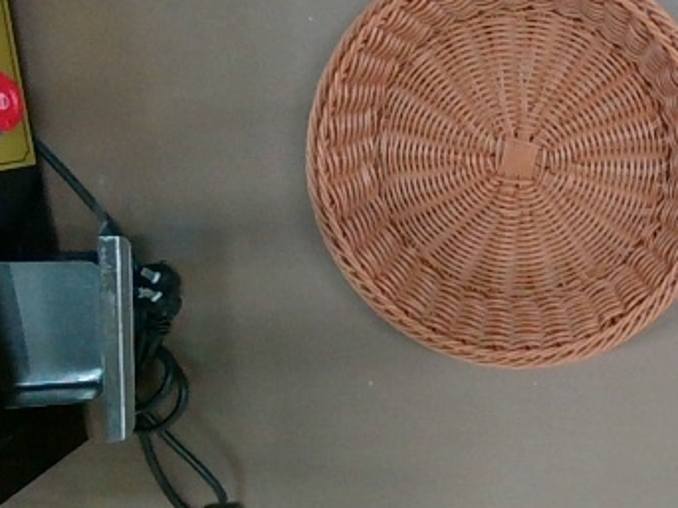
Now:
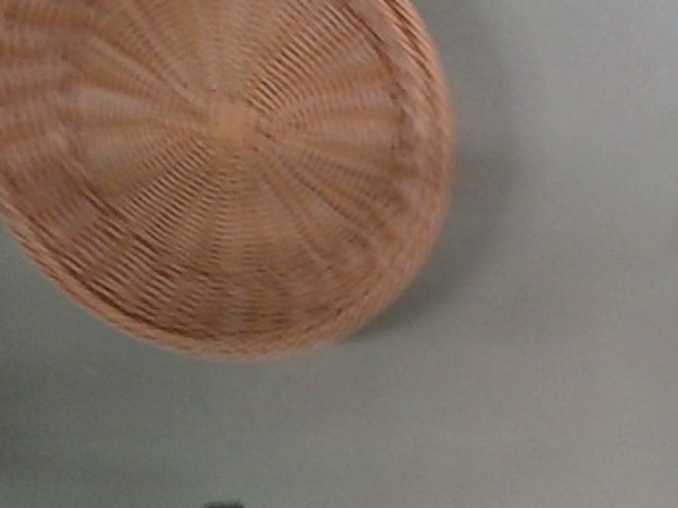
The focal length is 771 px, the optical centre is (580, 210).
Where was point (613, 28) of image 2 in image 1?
out of view
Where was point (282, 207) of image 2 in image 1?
[555, 232]
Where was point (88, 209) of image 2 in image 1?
[389, 238]
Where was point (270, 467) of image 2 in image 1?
[529, 469]
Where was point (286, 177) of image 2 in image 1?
[560, 205]
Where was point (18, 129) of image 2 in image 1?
[342, 170]
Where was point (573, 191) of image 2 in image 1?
out of view
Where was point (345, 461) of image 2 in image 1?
[597, 462]
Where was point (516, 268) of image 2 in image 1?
out of view
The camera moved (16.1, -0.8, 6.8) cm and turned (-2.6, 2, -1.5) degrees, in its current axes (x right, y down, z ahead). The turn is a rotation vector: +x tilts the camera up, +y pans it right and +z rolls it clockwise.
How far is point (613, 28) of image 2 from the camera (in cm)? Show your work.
Same point in image 1: out of view, so can't triangulate
Depth by eye ≈ 50.1 cm
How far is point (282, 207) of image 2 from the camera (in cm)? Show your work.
Same point in image 1: (555, 232)
Lens distortion: small
Without the rotation = (555, 232) rotated by (2.6, -2, 1.5) degrees = (528, 196)
Shift in x = 528 - 282 = 246 px
Pixels from centre = 528 - 580 = -52 px
Depth = (focal length · move right - pixels from centre · move ahead) / shift = (771 · 16.1 - (-52) · 6.8) / 246 = (12413.1 - (-353.6)) / 246 = 12766.7 / 246 = 51.9 cm
